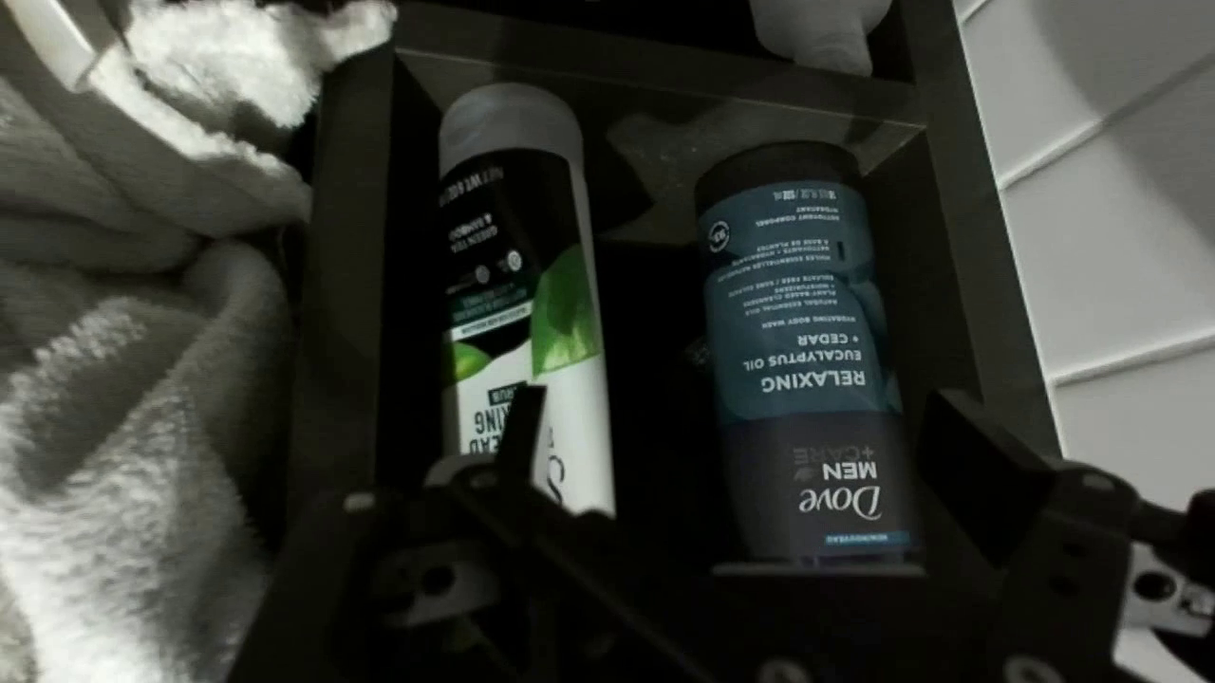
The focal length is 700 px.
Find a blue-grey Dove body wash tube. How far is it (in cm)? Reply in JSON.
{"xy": [807, 370], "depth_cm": 22.5}
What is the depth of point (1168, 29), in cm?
18.7
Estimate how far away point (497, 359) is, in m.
0.196
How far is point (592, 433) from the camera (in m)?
0.184
